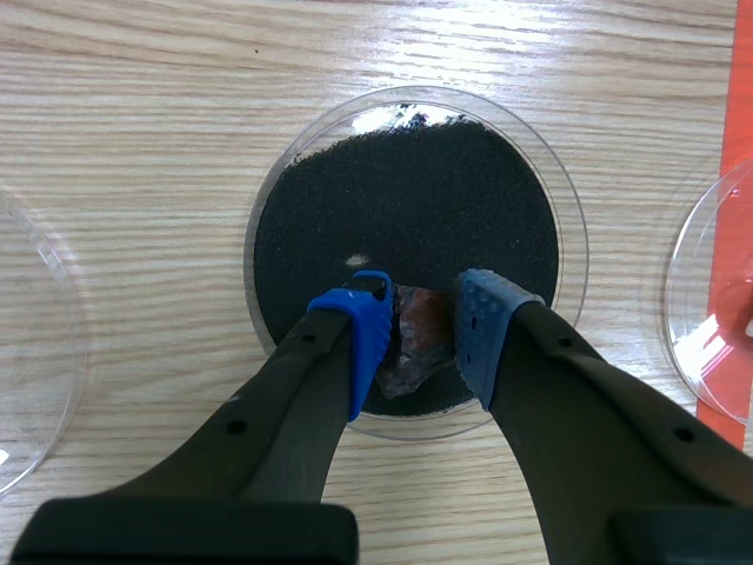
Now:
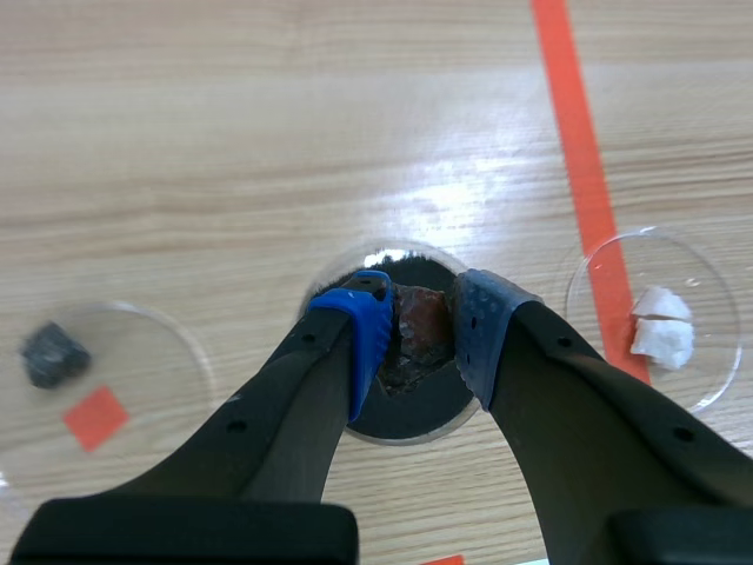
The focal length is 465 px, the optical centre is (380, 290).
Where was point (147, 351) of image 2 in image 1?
out of view
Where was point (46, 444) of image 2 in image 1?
out of view
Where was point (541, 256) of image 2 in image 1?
[657, 163]
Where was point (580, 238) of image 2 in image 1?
[722, 144]
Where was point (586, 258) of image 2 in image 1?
[721, 179]
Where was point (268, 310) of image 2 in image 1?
[194, 193]
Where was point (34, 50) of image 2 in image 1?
out of view
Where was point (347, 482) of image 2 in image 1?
hidden
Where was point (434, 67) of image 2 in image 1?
out of view
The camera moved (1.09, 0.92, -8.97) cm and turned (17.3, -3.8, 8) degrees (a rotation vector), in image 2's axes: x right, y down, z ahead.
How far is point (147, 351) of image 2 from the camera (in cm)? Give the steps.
Same point in image 1: out of view, so can't triangulate
Estimated depth ≈ 20.4 cm
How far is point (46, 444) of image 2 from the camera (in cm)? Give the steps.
Same point in image 1: out of view, so can't triangulate
Estimated depth ≈ 19.1 cm
